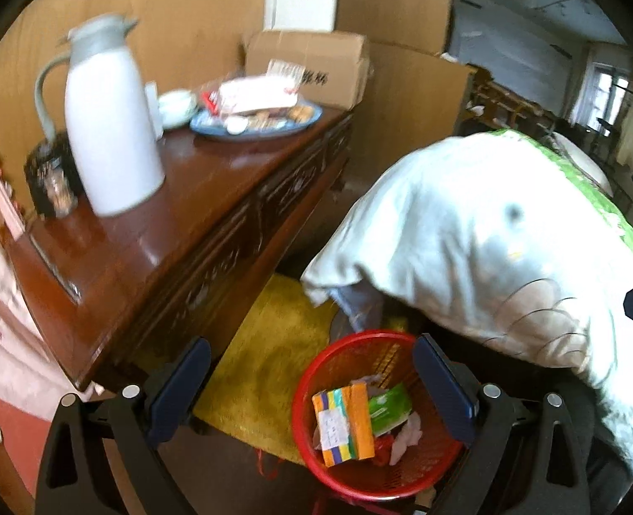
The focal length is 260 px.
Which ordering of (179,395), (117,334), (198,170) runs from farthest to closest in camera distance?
(198,170) → (117,334) → (179,395)

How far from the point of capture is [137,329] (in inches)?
9.27

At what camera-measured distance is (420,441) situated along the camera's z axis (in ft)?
0.90

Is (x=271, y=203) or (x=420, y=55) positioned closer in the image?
(x=271, y=203)

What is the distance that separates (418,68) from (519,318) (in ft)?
3.10

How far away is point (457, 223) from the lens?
0.22 m

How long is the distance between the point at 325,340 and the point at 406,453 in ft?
0.89

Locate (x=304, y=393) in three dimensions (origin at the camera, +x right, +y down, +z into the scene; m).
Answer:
(-0.012, 0.147, 0.252)

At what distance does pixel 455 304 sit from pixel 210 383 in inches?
16.57

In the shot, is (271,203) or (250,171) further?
(271,203)

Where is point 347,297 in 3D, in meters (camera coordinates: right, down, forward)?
(0.044, 0.057, 0.369)

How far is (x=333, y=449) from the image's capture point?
26.6 centimetres

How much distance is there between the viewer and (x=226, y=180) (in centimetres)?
37.8

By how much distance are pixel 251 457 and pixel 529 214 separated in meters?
0.63

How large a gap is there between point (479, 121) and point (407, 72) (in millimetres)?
1116

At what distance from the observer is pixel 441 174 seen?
239 mm

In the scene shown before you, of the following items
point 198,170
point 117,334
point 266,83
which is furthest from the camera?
point 266,83

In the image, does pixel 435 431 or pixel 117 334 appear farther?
pixel 435 431

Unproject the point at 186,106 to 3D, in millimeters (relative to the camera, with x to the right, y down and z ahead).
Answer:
(-326, -388, 512)

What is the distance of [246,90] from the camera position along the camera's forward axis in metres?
0.48

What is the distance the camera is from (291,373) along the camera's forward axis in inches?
17.26

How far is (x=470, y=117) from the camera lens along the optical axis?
4.746ft

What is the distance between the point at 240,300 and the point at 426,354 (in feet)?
1.45
